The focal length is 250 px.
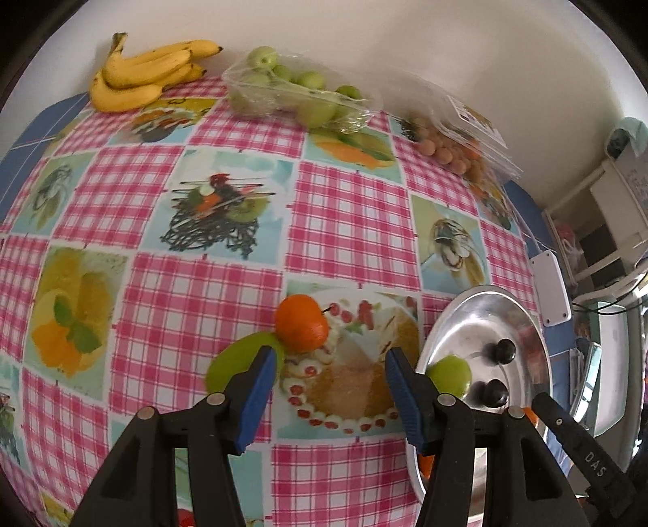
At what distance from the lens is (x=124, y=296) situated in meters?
0.138

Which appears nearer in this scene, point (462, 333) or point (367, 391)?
point (367, 391)

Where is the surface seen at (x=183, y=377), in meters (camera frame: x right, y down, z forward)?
(-0.095, 0.060, 0.135)

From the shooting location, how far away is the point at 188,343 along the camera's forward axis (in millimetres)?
144

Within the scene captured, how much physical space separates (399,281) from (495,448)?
16.6cm

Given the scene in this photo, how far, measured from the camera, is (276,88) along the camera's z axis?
0.619 ft

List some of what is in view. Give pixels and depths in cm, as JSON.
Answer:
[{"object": "mandarin", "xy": [302, 324], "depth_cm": 14.1}, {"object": "bowl", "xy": [446, 320], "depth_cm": 17.2}]

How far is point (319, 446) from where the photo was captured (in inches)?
5.69

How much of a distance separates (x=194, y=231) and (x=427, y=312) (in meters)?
0.207

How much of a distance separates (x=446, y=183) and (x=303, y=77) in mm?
243

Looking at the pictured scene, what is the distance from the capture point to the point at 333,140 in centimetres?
25.5

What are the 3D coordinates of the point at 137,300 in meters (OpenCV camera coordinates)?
(-0.137, 0.011, 0.141)

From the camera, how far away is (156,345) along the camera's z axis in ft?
0.446

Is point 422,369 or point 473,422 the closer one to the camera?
point 473,422

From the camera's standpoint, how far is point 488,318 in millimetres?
221

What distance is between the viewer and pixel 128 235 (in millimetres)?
152

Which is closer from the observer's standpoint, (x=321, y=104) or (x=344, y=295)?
(x=344, y=295)

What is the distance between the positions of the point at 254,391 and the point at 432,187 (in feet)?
0.963
